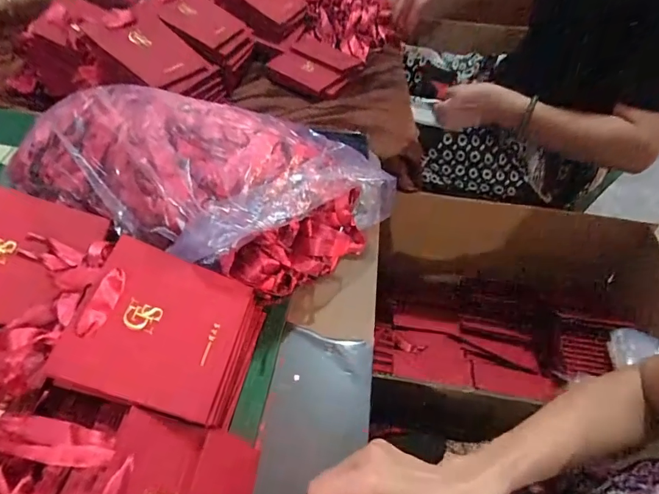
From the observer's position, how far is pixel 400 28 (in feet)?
3.66

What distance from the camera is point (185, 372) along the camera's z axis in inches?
16.20

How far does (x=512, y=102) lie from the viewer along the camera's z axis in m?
0.74

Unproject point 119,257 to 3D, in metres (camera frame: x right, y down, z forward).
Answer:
(-0.200, 0.010, 0.423)

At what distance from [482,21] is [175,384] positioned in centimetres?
123.3

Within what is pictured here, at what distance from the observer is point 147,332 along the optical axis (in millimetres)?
411

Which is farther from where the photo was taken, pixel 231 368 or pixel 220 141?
pixel 220 141

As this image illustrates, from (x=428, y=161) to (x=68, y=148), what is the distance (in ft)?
2.10

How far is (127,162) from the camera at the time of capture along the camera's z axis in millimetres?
506

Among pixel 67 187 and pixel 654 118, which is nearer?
pixel 67 187

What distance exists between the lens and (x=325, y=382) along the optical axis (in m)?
0.50

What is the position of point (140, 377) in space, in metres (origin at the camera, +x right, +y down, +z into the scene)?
(-0.166, 0.115, 0.394)

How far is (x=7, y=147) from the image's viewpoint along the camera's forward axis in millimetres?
683

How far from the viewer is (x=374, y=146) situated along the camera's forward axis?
745 mm

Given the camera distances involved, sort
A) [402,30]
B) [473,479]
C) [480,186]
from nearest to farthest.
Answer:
[473,479] < [480,186] < [402,30]

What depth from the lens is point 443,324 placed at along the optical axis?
35.83 inches

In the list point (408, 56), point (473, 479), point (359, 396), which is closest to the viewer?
point (473, 479)

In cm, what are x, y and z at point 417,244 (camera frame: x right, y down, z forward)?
(18.4, -0.5, 91.2)

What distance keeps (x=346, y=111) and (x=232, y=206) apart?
0.41 m

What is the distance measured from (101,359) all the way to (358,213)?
382 millimetres

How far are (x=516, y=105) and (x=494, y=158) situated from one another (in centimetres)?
14.4

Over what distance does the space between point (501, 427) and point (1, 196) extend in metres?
0.64

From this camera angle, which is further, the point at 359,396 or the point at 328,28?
the point at 328,28
